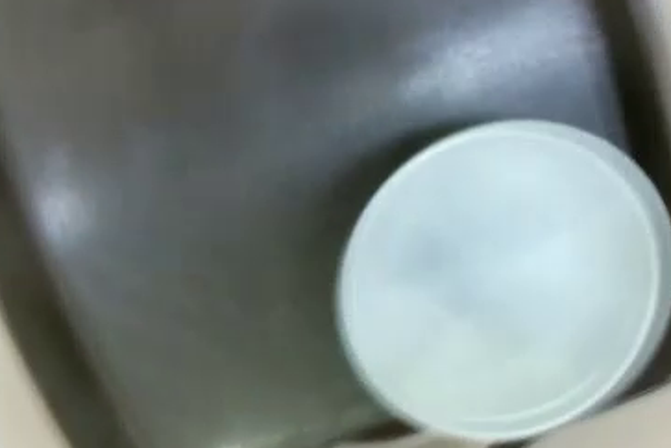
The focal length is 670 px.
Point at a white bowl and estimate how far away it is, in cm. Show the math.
Pixel: (505, 295)
Opposite edges: (346, 347), (665, 213)
Size in the image = sqrt((665 - 346)^2 + (347 - 213)^2) = 346 px
Actual size: about 15.5 cm
Depth = focal length * actual size / size in the image = 670 * 15.5 / 346 = 30.0 cm
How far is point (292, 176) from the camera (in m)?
0.268
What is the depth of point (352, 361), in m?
0.294
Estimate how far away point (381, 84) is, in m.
0.260
